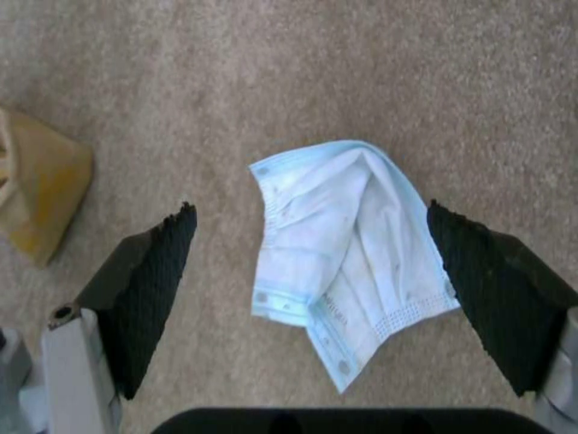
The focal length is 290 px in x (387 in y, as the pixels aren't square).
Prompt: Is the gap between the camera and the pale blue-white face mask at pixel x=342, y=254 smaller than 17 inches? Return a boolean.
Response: True

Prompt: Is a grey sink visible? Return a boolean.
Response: False

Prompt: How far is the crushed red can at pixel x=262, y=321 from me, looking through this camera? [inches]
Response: Not found

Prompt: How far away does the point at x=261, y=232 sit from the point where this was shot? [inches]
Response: 9

